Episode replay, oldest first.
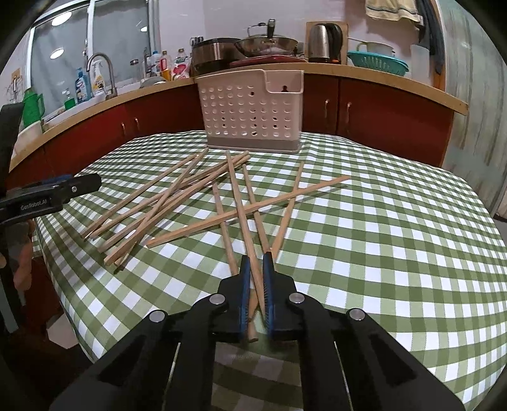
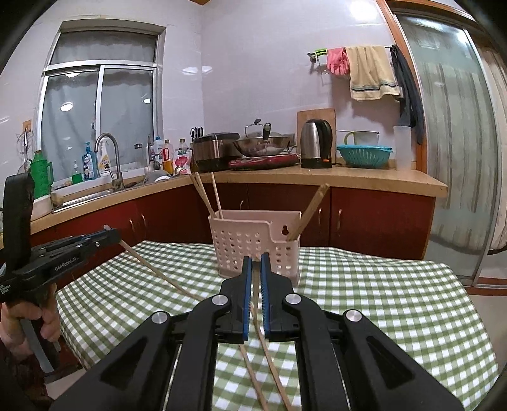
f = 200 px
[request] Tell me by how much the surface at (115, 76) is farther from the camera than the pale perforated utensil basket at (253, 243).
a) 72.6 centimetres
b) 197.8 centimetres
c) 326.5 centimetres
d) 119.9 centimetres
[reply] a
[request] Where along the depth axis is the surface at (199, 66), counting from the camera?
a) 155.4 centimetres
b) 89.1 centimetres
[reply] a
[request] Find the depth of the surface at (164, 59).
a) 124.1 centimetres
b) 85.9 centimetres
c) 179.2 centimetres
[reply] a
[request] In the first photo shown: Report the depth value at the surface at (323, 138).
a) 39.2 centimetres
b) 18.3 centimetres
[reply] a
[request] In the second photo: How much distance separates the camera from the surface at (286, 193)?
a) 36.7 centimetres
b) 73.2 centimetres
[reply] b
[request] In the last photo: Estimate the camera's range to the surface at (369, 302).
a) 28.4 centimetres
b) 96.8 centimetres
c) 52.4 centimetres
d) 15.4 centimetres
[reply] a
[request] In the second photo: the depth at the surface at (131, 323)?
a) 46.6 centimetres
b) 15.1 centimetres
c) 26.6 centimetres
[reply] c
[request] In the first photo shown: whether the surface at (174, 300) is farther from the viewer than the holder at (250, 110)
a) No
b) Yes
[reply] a
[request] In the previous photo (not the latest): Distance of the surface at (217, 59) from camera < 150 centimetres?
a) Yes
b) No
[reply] a
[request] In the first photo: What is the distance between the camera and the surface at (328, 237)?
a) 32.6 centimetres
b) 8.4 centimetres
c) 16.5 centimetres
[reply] c
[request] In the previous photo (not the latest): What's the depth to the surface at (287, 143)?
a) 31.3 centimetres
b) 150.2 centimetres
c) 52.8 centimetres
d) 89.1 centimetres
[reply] a
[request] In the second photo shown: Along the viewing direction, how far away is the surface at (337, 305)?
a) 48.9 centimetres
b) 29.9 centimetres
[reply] b
